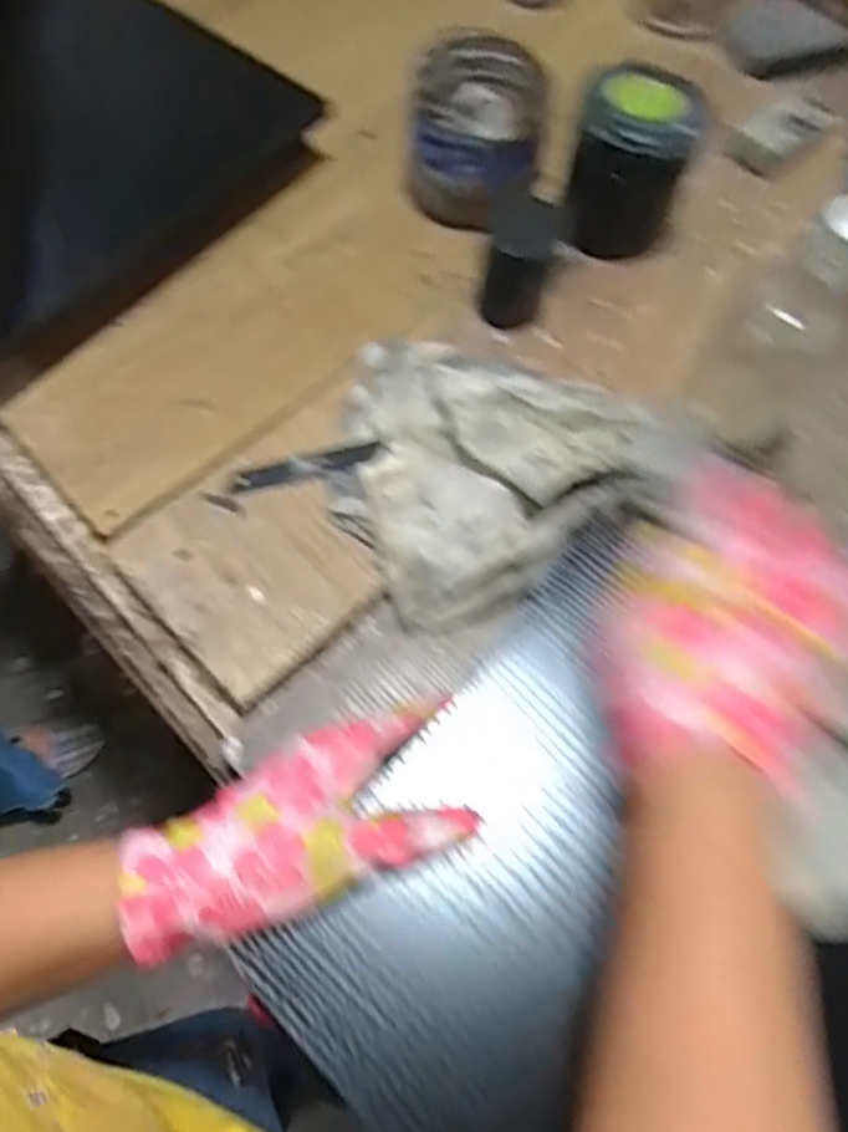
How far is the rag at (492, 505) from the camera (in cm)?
50.3
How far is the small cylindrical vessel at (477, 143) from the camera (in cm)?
58.6
